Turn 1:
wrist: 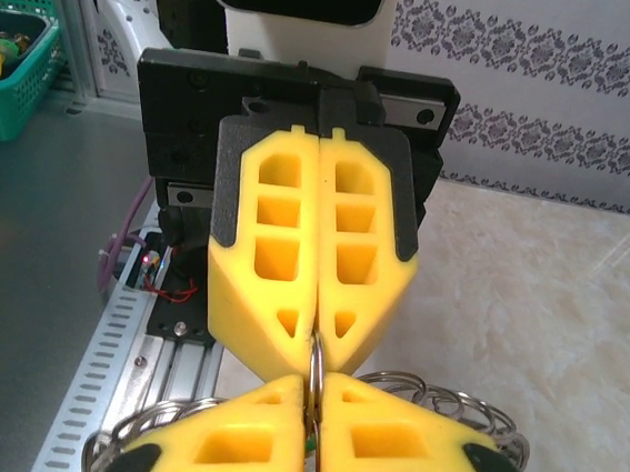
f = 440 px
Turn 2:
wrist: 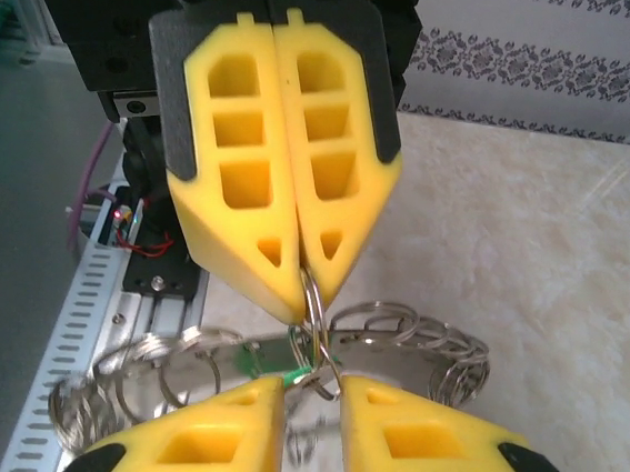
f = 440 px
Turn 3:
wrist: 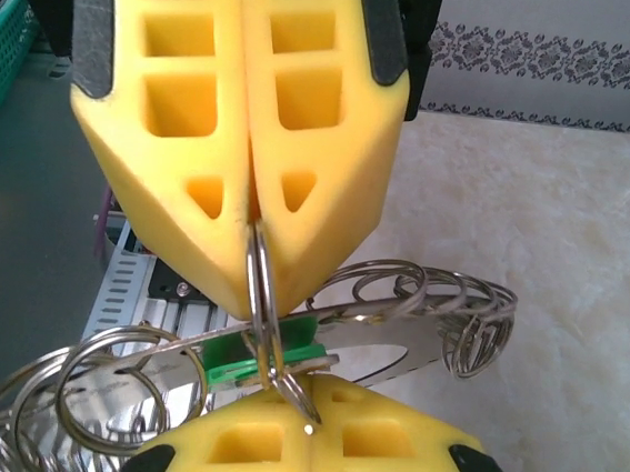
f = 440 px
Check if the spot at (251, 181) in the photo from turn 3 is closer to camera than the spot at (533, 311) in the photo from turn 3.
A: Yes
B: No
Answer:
A: Yes
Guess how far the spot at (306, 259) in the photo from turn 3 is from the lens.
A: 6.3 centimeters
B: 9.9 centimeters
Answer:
A: 6.3 centimeters
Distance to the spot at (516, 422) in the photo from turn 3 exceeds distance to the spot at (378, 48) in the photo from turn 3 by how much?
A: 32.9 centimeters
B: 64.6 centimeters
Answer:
A: 32.9 centimeters
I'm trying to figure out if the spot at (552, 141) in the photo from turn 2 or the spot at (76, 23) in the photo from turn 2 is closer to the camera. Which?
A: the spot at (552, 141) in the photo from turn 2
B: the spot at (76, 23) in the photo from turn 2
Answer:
B: the spot at (76, 23) in the photo from turn 2
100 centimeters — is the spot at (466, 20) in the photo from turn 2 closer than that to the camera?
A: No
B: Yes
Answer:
B: Yes
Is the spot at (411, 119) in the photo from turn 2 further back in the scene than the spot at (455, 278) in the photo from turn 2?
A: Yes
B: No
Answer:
A: Yes
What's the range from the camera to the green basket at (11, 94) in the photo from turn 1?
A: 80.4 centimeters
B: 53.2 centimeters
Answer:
B: 53.2 centimeters
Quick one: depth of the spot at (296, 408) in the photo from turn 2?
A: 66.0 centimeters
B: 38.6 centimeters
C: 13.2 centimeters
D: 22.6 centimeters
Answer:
B: 38.6 centimeters
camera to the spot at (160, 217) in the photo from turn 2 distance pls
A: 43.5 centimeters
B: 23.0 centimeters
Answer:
A: 43.5 centimeters
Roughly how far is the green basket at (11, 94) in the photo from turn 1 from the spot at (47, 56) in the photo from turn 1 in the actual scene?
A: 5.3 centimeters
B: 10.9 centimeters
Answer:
B: 10.9 centimeters
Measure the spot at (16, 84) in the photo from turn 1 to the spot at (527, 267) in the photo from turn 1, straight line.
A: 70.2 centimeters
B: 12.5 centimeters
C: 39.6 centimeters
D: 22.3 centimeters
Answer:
A: 70.2 centimeters
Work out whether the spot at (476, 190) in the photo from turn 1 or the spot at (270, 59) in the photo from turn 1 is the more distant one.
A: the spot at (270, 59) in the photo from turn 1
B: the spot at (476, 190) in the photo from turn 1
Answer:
B: the spot at (476, 190) in the photo from turn 1
